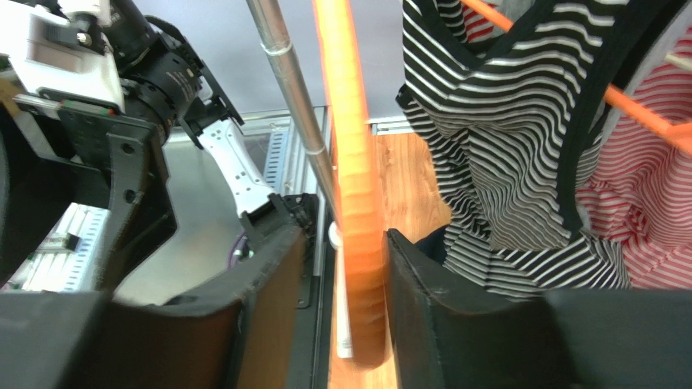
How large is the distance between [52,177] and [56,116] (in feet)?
0.18

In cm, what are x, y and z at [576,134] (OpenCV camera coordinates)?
(13.9, -3.5, 20.4)

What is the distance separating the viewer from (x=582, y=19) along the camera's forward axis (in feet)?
0.55

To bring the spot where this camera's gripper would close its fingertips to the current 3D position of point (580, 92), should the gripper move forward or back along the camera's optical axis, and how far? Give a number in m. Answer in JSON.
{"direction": "forward", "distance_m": 0.038}

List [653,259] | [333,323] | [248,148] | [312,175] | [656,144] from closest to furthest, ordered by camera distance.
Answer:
[656,144] < [653,259] < [333,323] < [312,175] < [248,148]

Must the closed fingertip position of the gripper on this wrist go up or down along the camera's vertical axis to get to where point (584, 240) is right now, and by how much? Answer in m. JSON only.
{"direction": "down", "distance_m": 0.031}

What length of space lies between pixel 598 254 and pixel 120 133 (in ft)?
1.44

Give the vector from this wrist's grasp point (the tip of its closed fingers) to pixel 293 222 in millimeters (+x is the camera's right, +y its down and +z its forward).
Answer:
(-63, 22, 319)

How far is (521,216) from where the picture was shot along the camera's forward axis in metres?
0.29

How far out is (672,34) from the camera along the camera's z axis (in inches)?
7.44

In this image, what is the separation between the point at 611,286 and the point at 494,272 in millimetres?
121

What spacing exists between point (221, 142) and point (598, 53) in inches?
19.67

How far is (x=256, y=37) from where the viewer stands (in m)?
0.59

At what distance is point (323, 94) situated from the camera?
716 mm

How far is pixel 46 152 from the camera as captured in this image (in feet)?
0.80

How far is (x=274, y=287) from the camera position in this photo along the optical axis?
9.7 cm

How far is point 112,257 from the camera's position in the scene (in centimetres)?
22.7

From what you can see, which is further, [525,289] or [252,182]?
[252,182]

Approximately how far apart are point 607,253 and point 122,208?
444mm

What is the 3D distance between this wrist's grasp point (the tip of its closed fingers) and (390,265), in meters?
0.04

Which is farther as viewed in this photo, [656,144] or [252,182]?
[252,182]

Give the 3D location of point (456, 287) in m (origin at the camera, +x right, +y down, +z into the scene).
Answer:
(0.027, 0.022, 0.081)

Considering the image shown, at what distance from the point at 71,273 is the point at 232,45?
0.53 m

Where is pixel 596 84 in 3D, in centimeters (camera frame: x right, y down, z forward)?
(13.2, -5.6, 17.8)

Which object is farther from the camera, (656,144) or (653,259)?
(653,259)

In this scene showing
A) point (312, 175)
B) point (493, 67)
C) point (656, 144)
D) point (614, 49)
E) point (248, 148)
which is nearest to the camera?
point (614, 49)

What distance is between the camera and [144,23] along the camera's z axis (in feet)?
0.91
